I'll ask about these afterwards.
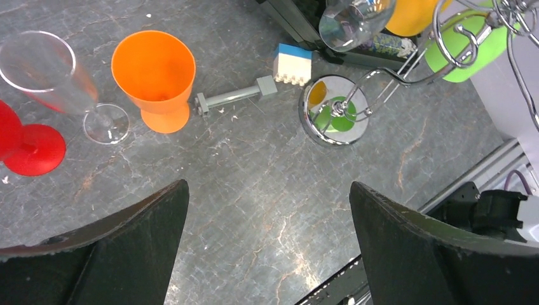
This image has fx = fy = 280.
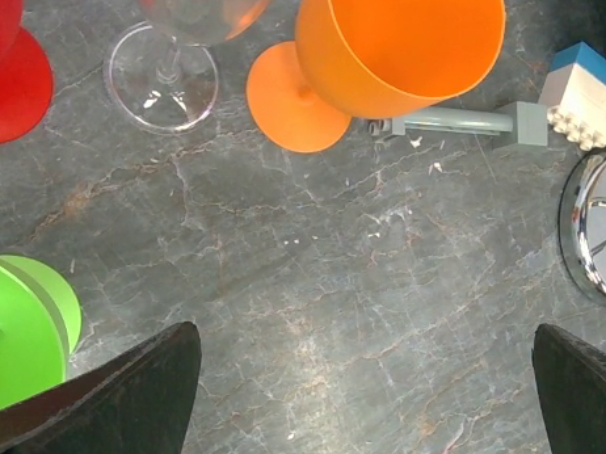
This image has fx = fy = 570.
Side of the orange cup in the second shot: right.
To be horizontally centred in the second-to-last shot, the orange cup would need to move right.
